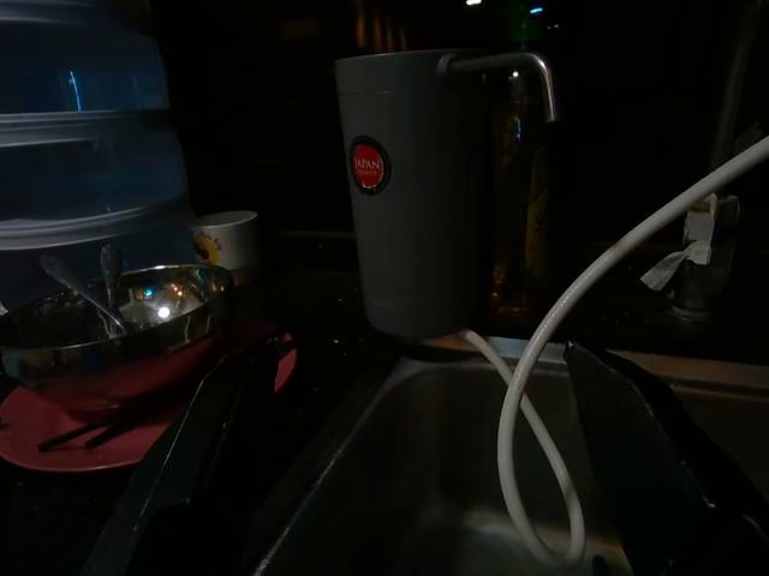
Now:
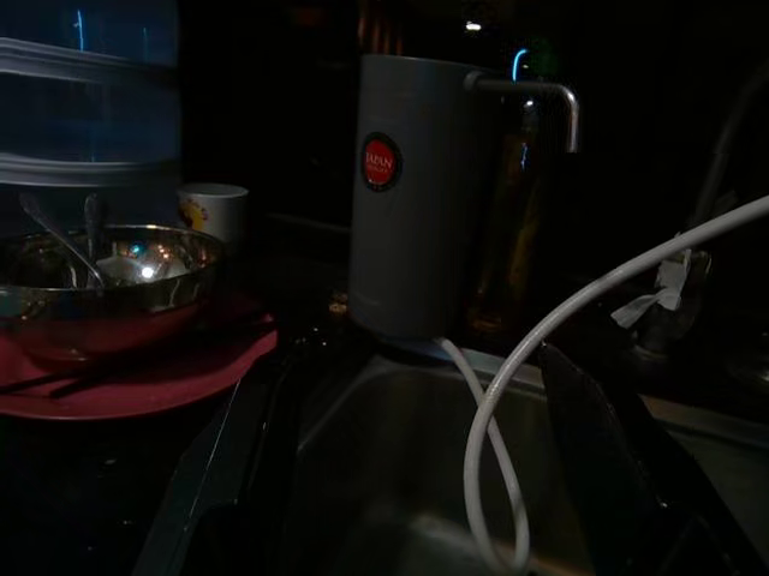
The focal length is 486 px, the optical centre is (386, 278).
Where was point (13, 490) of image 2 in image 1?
[57, 543]
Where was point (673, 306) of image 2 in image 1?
[704, 260]
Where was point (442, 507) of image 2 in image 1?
[494, 499]
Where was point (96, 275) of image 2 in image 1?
[117, 323]
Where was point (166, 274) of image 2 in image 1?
[182, 310]
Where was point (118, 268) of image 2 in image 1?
[137, 312]
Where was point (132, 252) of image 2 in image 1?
[146, 295]
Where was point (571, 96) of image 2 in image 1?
[542, 63]
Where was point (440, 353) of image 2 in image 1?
[466, 346]
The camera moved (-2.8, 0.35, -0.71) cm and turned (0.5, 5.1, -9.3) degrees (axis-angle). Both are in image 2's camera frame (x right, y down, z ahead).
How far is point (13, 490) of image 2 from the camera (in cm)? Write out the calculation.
In image 1: (57, 543)
Lens distortion: small
Without the rotation = (57, 543) rotated by (-0.5, -5.1, 9.3) degrees = (-55, 503)
Parallax in x = -55 - 13 = -68 px
Pixels from centre = -55 - 386 = -441 px
Depth = (focal length * move right - pixels from centre * move ahead) / parallax = (486 * (-2.8) - (-441) * (-0.71)) / (-68) = (-1360.8 - 313.11) / (-68) = -1673.91 / (-68) = 24.6 cm
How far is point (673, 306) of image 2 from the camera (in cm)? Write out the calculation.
In image 1: (704, 260)
Lens distortion: small
Without the rotation = (704, 260) rotated by (-0.5, -5.1, 9.3) degrees = (644, 311)
Parallax in x = 644 - 673 = -29 px
Pixels from centre = 644 - 386 = 258 px
Depth = (focal length * move right - pixels from centre * move ahead) / parallax = (486 * (-2.8) - 258 * (-0.71)) / (-29) = (-1360.8 - (-183.18)) / (-29) = -1177.62 / (-29) = 40.6 cm
